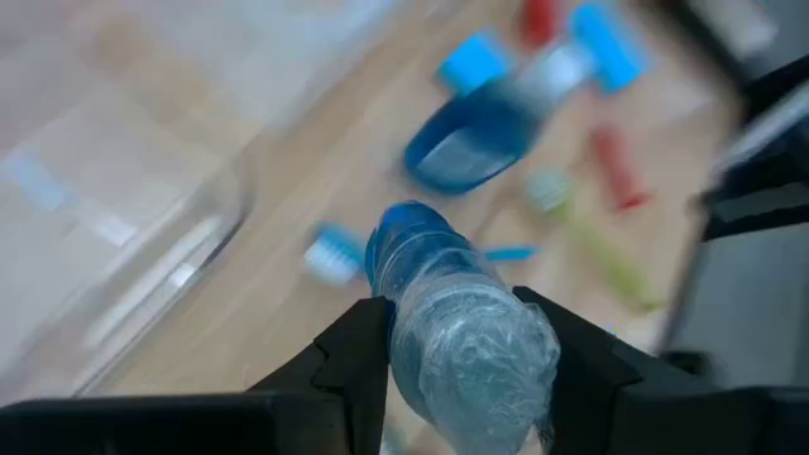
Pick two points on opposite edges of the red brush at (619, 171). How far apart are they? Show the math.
True size ≈ 9.9 cm
Edges: (597, 125), (636, 206)
Size in pixels = √((636 - 597)² + (206 - 125)²) = 90 px
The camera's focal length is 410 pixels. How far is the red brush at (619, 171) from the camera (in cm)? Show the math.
Depth = focal length × true size / size in pixels = 410 × 9.9 / 90 = 45.1 cm
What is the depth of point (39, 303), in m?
0.24
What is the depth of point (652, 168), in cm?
47.6
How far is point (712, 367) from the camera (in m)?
0.37
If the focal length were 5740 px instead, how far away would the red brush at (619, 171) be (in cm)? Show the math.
Depth = focal length × true size / size in pixels = 5740 × 9.9 / 90 = 631.4 cm
